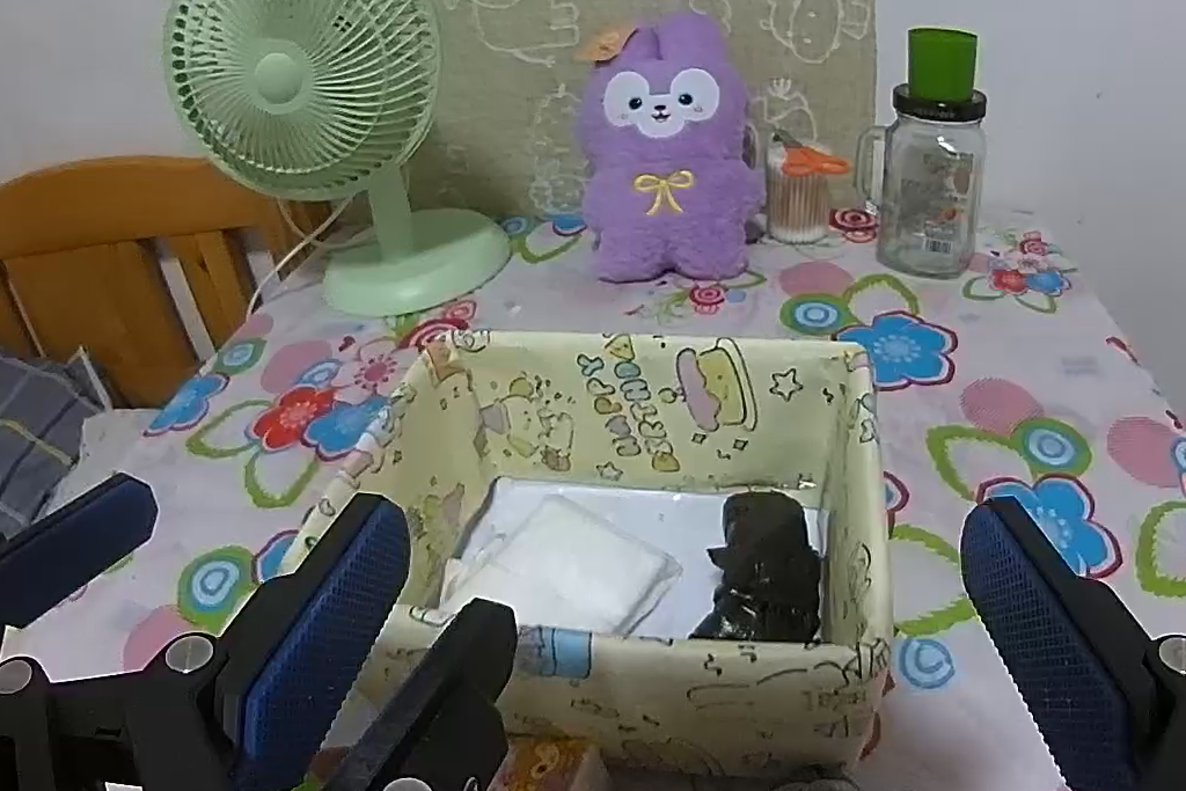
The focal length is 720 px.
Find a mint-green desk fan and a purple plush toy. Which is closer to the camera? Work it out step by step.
Mint-green desk fan: at (299, 36), depth ≈ 38.5 cm
Purple plush toy: at (673, 193), depth ≈ 52.8 cm
Comparison: 38.5 < 52.8
Closer: mint-green desk fan
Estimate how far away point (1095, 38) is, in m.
0.56
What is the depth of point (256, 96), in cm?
39.6
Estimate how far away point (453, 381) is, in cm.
31.8
